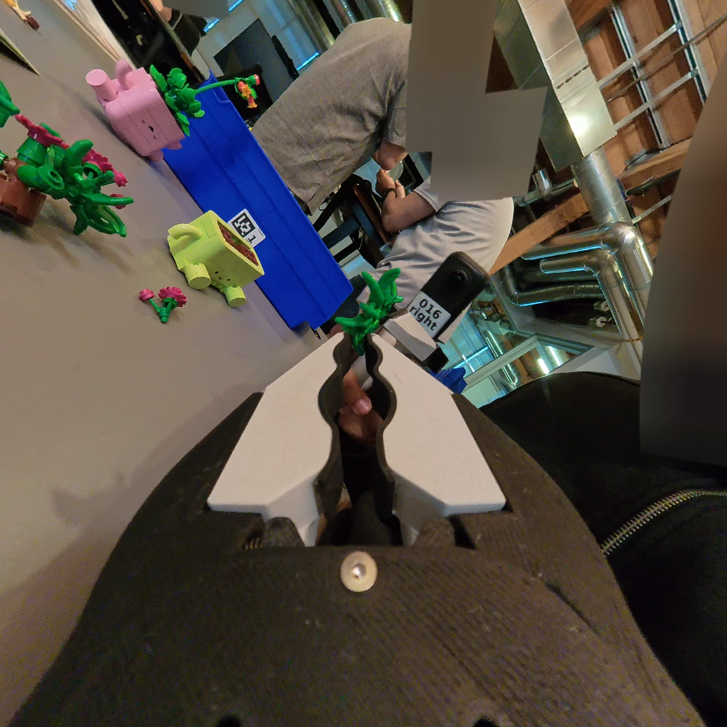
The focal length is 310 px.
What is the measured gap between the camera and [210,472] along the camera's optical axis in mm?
71

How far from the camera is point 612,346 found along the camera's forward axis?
280.5cm

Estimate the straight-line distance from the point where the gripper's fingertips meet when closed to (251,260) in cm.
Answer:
17.8

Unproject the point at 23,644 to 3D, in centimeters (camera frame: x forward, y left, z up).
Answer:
(6.8, 7.6, -6.2)

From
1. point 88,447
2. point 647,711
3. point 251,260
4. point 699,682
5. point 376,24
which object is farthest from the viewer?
point 376,24

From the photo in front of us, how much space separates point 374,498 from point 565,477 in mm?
151

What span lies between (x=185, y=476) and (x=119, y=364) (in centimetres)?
9.6

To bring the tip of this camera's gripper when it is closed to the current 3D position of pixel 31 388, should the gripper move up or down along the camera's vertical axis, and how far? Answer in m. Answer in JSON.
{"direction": "down", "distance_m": 0.023}

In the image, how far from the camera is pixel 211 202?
0.373m

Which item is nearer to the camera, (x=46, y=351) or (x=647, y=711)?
(x=647, y=711)

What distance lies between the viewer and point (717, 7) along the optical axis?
1.809m

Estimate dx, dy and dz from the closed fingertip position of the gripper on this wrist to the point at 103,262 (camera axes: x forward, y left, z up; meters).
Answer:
(0.011, 0.139, 0.039)

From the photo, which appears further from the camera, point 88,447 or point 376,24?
point 376,24

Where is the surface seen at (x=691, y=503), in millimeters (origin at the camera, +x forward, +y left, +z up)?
(178, -191, -82)

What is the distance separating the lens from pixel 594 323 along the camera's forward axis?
315.3 centimetres

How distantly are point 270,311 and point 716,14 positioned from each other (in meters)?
3.340

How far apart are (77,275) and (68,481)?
0.102 metres

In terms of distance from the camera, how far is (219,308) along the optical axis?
260 mm

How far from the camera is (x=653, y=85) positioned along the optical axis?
2280mm

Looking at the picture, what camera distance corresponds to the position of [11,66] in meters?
0.193

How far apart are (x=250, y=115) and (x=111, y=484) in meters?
2.582

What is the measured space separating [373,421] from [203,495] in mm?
223

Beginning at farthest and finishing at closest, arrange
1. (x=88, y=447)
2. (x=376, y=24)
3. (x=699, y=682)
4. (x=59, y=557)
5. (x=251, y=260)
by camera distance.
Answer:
(x=376, y=24) > (x=251, y=260) > (x=699, y=682) > (x=88, y=447) > (x=59, y=557)

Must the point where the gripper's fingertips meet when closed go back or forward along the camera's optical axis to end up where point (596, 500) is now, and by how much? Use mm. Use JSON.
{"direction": "forward", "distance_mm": 57}

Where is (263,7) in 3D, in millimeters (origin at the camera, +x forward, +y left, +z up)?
(4976, 1634, 5816)

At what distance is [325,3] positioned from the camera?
439.7 centimetres

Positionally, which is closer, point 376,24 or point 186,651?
point 186,651
